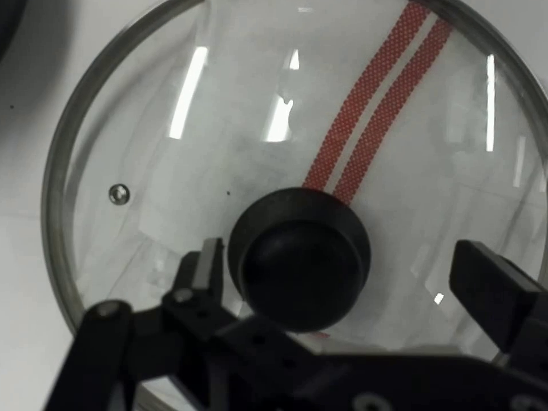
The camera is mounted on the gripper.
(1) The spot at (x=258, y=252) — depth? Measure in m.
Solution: Approximately 0.173 meters.
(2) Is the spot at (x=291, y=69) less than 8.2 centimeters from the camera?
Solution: Nope
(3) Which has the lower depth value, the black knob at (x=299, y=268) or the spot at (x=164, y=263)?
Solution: The black knob at (x=299, y=268), I think.
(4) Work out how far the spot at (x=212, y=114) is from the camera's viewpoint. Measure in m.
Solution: It's about 0.206 meters away.
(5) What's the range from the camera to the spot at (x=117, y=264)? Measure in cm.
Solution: I'd say 22.6 centimeters.
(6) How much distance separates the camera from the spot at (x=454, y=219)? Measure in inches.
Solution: 8.7 inches from the camera.
